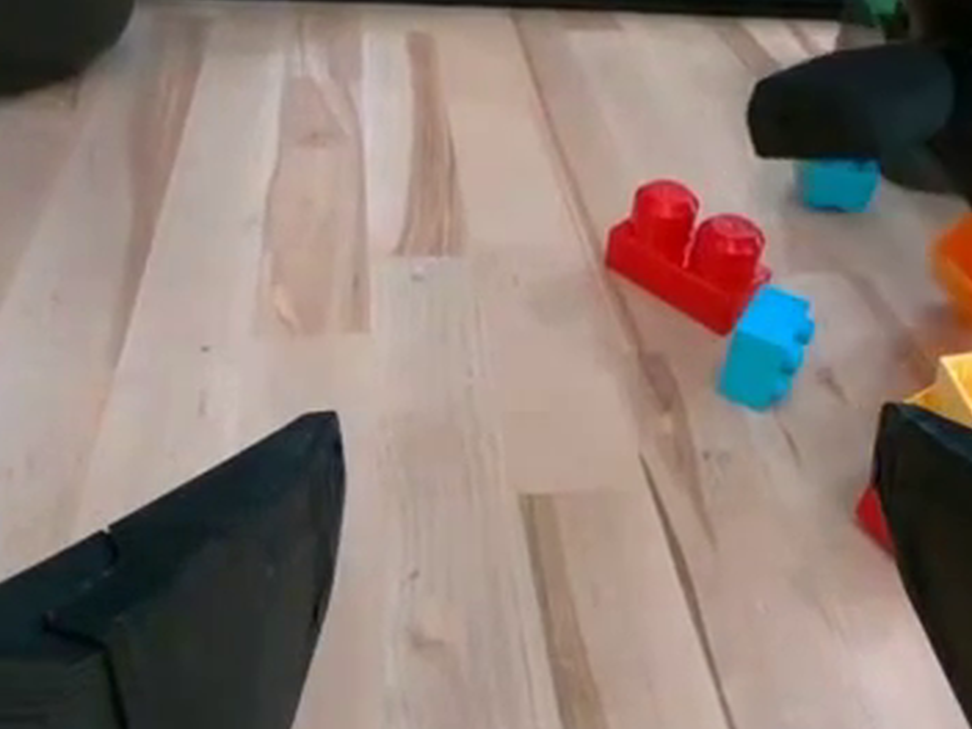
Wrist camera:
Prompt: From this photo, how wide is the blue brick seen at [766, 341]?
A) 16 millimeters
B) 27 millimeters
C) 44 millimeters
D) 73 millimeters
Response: B

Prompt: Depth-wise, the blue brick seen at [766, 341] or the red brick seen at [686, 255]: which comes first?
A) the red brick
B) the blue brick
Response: B

